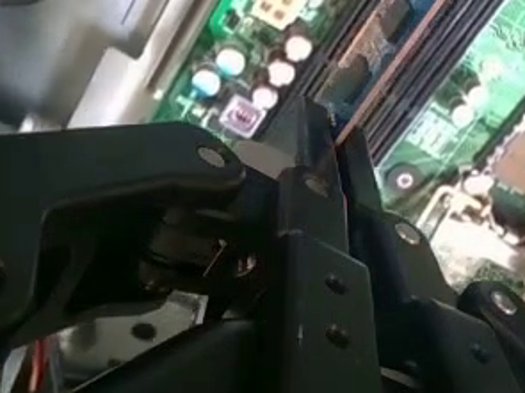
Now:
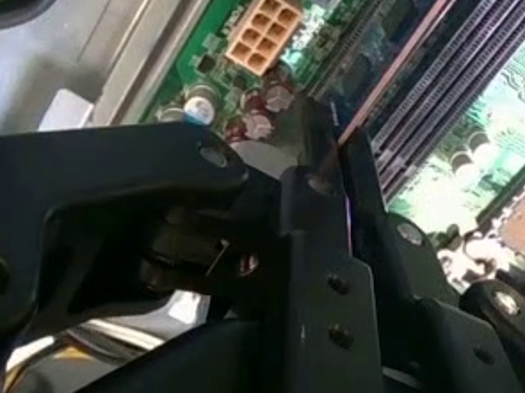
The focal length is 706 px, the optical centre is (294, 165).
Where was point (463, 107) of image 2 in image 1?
[458, 56]
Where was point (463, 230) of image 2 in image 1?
[462, 168]
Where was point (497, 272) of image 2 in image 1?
[493, 207]
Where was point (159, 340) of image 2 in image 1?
hidden
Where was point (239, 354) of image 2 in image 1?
on the gripper
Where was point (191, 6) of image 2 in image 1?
out of view
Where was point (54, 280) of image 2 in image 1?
on the gripper
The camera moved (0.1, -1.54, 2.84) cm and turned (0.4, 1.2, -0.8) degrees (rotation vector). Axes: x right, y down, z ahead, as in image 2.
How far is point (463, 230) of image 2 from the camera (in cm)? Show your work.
Same point in image 1: (462, 168)
Lens distortion: small
Corrected for the turn = (462, 168) rotated by (-0.4, -1.2, 0.8) degrees = (446, 175)
Disparity in y = 175 - 230 = -55 px
Pixels from centre = 175 - 165 = 10 px
Depth = (focal length · move down - pixels from centre · move ahead) / disparity = (706 · (-1.54) - 10 · 2.84) / (-55) = (-1087.24 - 28.4) / (-55) = -1115.64 / (-55) = 20.3 cm
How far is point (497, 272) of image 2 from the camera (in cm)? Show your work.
Same point in image 1: (493, 207)
Lens distortion: small
Corrected for the turn = (493, 207) rotated by (-0.4, -1.2, 0.8) degrees = (477, 214)
Disparity in y = 214 - 272 = -58 px
Pixels from centre = 214 - 165 = 49 px
Depth = (focal length · move down - pixels from centre · move ahead) / disparity = (706 · (-1.54) - 49 · 2.84) / (-58) = (-1087.24 - 139.16) / (-58) = -1226.4 / (-58) = 21.1 cm
